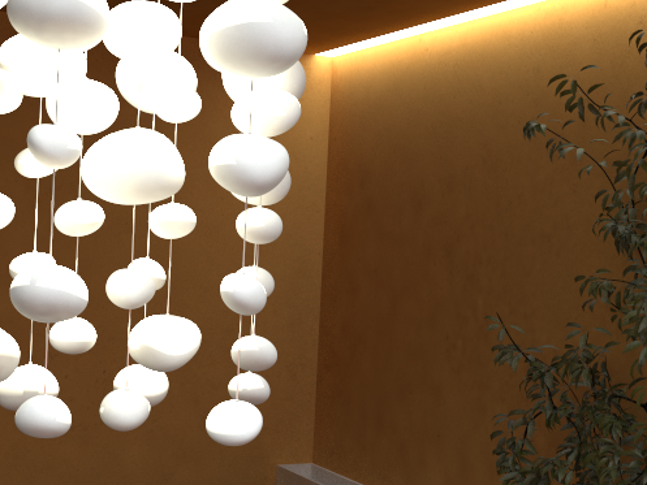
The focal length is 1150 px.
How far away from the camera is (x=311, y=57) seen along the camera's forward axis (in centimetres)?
731

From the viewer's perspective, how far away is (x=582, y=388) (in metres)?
5.05

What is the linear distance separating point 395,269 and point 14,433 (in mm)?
2340

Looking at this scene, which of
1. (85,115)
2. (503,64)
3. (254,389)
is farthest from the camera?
(503,64)

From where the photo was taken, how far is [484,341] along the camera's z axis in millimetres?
5735

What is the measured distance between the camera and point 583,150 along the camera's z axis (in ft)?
15.7

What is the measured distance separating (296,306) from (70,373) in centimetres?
148

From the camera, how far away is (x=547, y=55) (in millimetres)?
5401

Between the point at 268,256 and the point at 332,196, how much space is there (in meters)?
0.55

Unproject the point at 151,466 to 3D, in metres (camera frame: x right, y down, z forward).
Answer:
(-1.03, 1.34, 6.89)

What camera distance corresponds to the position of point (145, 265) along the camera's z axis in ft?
7.06

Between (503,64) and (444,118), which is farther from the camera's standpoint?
(444,118)

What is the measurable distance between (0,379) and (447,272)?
4499 millimetres

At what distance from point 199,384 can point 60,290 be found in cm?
551

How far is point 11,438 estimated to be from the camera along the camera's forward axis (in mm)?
6507

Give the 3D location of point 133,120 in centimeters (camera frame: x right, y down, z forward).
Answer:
(-111, -71, 680)

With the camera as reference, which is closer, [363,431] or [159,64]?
[159,64]

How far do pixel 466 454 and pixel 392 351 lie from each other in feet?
2.99

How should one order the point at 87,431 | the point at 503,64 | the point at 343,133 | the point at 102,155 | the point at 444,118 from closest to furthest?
the point at 102,155
the point at 503,64
the point at 444,118
the point at 87,431
the point at 343,133

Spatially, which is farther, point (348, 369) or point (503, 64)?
point (348, 369)

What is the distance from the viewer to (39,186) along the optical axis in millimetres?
6563

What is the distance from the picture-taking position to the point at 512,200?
18.3 ft

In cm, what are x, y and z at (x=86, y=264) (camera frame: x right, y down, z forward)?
(-137, 13, 669)
